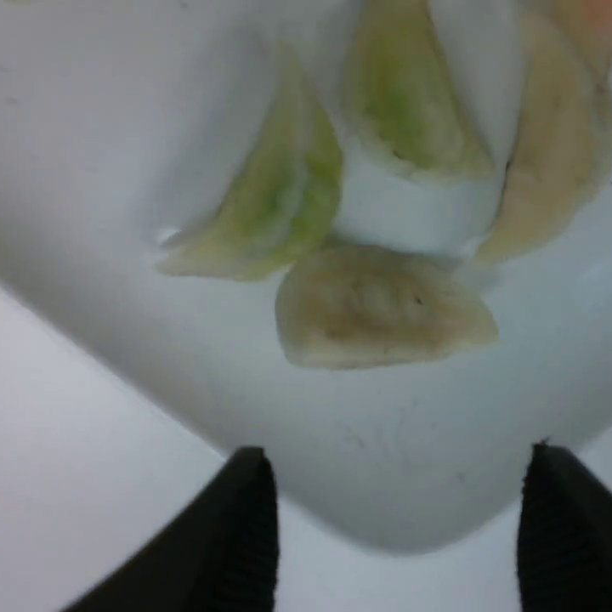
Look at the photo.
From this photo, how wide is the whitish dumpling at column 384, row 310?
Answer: Roughly 3.0cm.
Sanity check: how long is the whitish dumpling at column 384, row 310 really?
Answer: Roughly 5.3cm.
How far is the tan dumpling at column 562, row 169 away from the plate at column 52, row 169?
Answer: Roughly 11.5cm.
